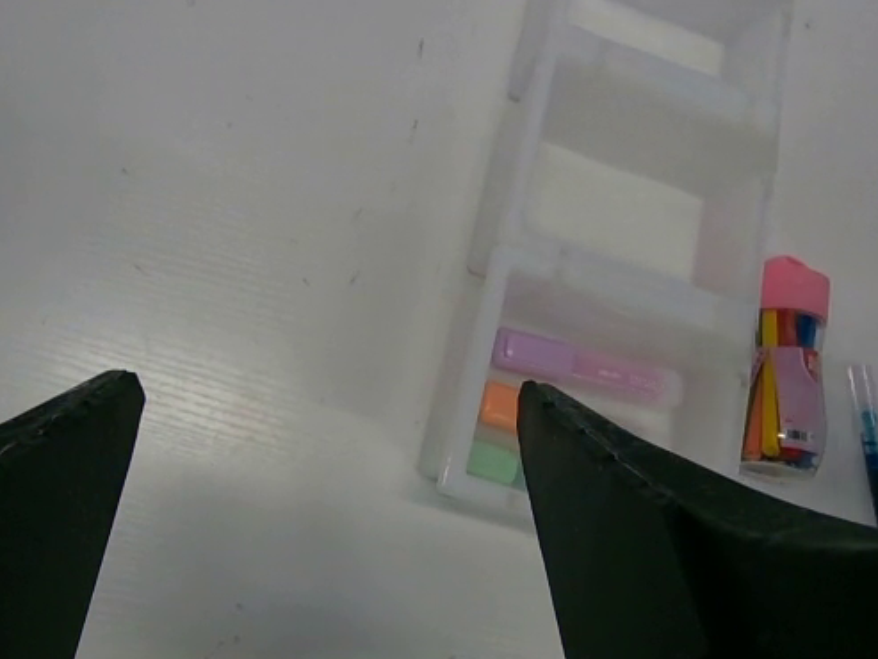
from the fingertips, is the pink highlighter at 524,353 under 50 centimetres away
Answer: Yes.
